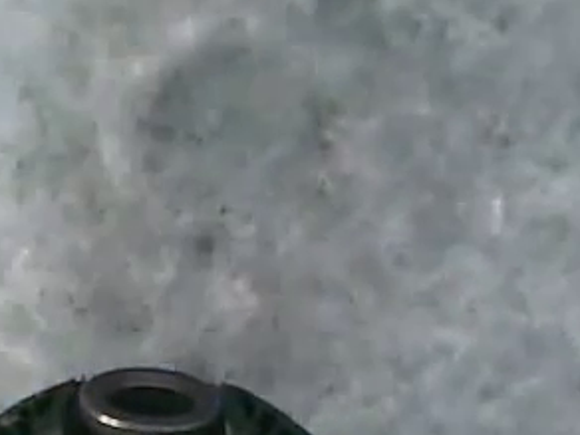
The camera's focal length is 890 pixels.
measured depth of the point at (541, 0) = 11.8 cm.
range to the point at (306, 92) = 12.1 cm.
the point at (98, 134) distance to camera = 12.2 cm.
the point at (126, 155) camera range = 12.3 cm.
the point at (332, 223) depth value = 12.6 cm.
